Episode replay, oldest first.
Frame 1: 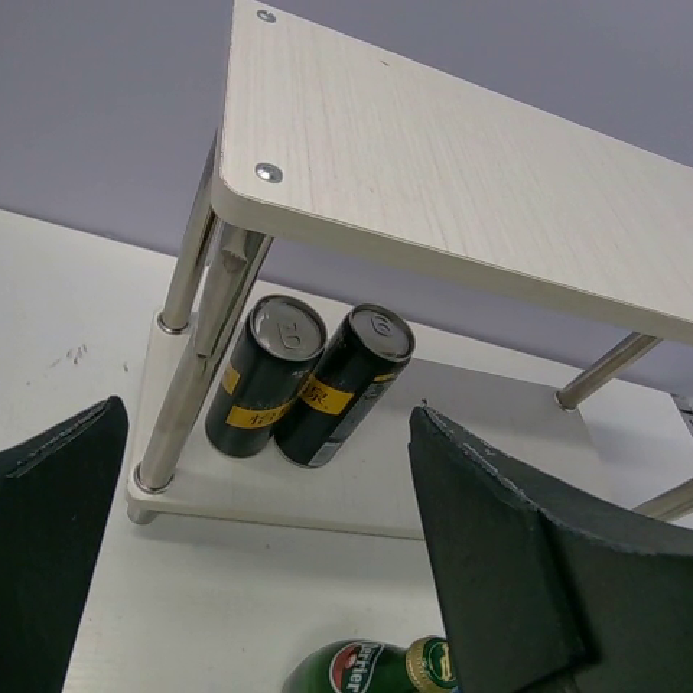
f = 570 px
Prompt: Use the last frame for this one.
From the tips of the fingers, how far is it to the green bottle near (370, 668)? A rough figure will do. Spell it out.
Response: Two hundred sixty-six millimetres.

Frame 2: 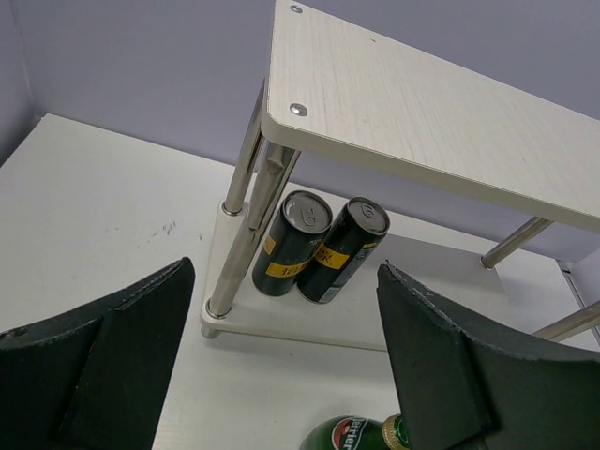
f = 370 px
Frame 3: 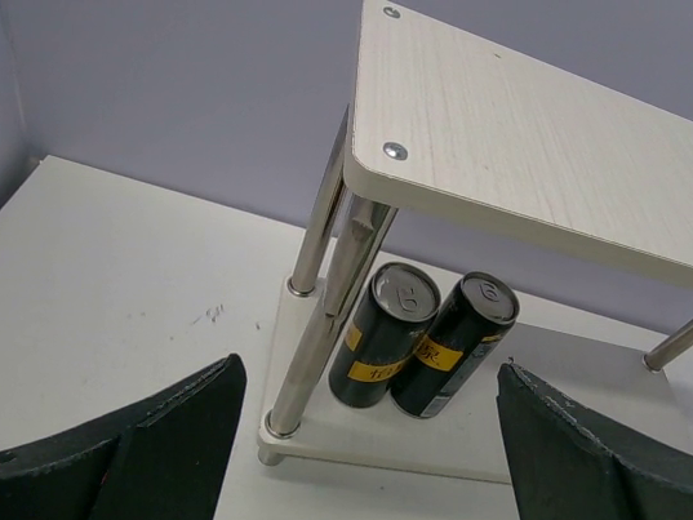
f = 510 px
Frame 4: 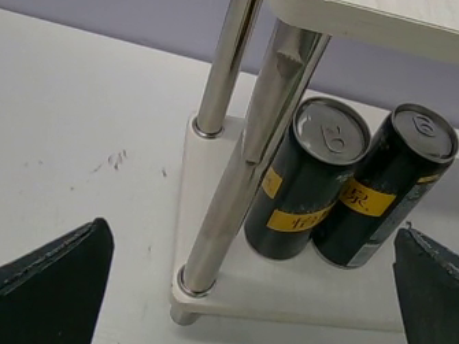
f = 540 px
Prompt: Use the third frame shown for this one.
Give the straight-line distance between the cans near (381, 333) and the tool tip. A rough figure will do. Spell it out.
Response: Two hundred twenty-nine millimetres.

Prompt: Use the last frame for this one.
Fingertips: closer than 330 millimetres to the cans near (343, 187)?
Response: Yep.

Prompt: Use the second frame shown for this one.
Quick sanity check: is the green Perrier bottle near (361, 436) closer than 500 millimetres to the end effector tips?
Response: Yep.

